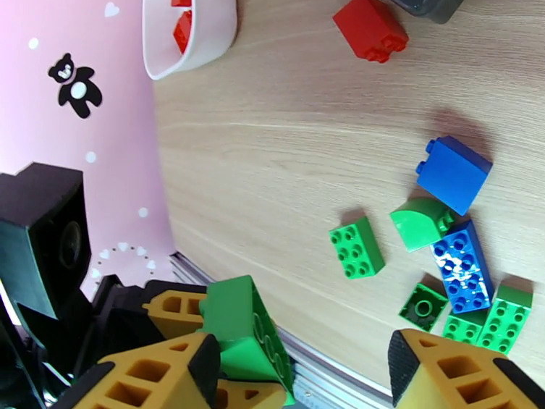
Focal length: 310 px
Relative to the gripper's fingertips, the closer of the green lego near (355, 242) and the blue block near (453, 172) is the blue block.
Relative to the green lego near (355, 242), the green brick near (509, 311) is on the right in the image.
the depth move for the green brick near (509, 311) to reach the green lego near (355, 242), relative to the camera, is farther
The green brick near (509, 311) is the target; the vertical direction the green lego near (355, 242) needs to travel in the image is down.
